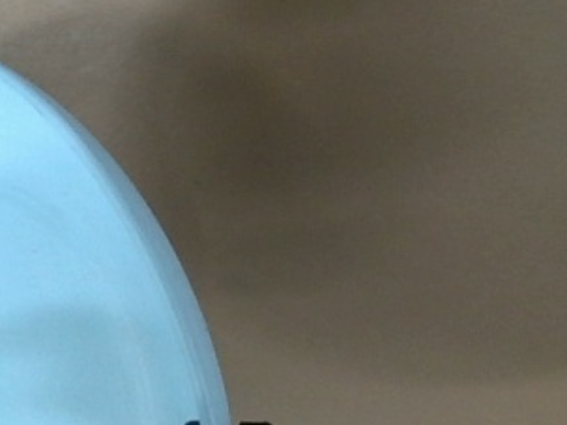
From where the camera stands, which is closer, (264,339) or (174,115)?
(174,115)

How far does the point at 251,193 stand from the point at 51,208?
0.12 m

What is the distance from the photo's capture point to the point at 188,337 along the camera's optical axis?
14.9cm

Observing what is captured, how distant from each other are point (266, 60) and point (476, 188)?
9.5 centimetres

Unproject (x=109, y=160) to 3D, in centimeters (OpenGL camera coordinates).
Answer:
(-3.7, 1.1, -15.4)

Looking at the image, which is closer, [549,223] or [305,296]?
[549,223]

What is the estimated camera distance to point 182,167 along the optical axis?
1.021 feet

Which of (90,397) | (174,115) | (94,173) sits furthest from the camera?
(174,115)

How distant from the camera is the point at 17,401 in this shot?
0.22 m

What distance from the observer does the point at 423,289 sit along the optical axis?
305mm

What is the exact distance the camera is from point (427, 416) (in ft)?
1.09

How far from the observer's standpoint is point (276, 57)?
28.0 centimetres

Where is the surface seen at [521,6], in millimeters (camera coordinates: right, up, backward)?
(82, 71, -248)

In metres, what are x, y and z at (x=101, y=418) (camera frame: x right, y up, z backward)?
(-0.052, -0.059, -0.207)

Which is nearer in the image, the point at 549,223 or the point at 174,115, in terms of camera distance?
the point at 549,223

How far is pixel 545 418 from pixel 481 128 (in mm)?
135

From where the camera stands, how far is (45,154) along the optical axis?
0.19m

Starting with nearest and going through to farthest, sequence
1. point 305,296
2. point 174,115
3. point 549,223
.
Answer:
point 549,223 < point 174,115 < point 305,296

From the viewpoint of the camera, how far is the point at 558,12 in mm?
245

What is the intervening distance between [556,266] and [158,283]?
7.43 inches

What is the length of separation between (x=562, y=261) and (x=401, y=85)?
0.307 ft

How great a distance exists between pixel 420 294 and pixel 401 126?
0.07 meters

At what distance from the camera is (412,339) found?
0.32 m
